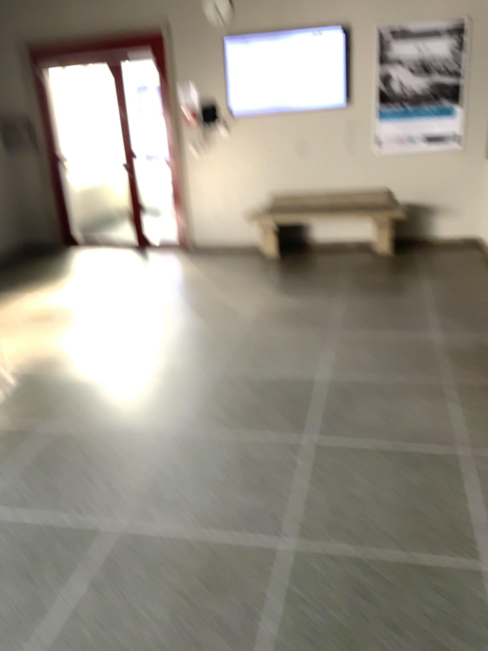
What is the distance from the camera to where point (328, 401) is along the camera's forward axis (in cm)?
297

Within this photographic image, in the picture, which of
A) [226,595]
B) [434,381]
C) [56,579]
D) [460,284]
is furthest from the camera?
[460,284]

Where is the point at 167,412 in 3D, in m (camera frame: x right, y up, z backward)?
(-0.42, -0.48, -3.00)

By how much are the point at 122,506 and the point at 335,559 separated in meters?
0.91

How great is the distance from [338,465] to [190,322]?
216 cm

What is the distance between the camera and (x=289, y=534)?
2041 millimetres

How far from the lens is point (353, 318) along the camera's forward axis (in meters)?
4.15

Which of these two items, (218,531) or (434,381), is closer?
(218,531)

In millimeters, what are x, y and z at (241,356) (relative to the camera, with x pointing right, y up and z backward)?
(-23, -215, -3633)

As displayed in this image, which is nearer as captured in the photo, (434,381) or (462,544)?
(462,544)

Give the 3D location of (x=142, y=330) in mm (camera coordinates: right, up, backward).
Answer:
(-793, -54, -4234)

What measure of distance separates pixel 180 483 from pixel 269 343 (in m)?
1.58

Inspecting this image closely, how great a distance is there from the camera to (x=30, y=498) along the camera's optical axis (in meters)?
2.38

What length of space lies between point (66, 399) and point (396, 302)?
8.61 feet

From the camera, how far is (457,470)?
2324 mm

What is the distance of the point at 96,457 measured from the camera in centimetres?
263

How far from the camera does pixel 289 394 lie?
3082mm

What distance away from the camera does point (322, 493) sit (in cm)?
225

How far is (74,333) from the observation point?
14.1 feet

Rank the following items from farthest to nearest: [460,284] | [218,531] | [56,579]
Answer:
[460,284], [218,531], [56,579]

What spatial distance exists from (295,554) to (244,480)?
49 centimetres

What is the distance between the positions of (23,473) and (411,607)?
1.79 metres
